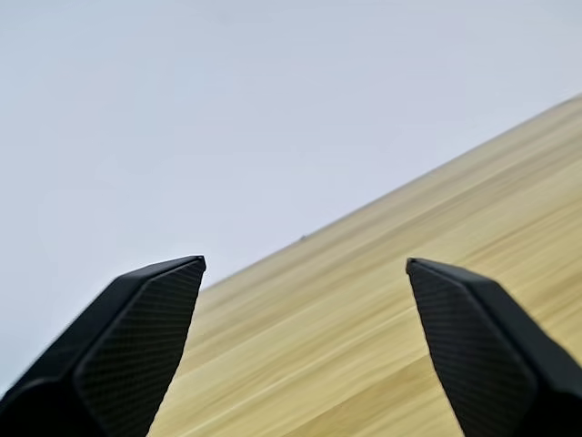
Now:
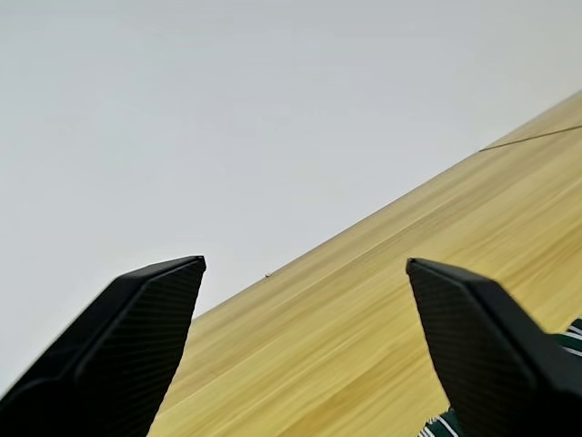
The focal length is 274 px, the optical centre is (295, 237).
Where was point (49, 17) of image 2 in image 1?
out of view
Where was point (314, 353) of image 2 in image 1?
[382, 324]
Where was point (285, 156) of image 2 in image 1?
[343, 101]
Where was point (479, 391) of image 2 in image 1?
on the gripper
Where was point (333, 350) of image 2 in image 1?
[407, 322]
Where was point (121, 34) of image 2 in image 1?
out of view
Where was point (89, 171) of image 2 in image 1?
[133, 113]
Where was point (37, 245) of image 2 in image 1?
[83, 191]
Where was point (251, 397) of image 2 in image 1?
[308, 364]
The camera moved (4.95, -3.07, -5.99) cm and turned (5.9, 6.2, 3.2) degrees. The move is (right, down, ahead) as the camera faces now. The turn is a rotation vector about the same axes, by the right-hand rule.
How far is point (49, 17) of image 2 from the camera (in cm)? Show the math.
Match in image 1: out of view, so can't triangulate
Depth ≈ 51.9 cm
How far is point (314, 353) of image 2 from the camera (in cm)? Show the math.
Match in image 1: (382, 324)
Lens distortion: small
With the camera's turn undone = (382, 324) rotated by (-5.9, -6.2, -3.2) degrees = (358, 349)
Shift in x = 358 − 314 = 44 px
Pixels from centre = 358 − 295 = 63 px
Depth = (focal length × move right − pixels from centre × move ahead) ÷ shift = (274 × 4.95 − 63 × (-5.99)) ÷ 44 = (1356.3 − (-377.37)) ÷ 44 = 1733.67 ÷ 44 = 39.4 cm
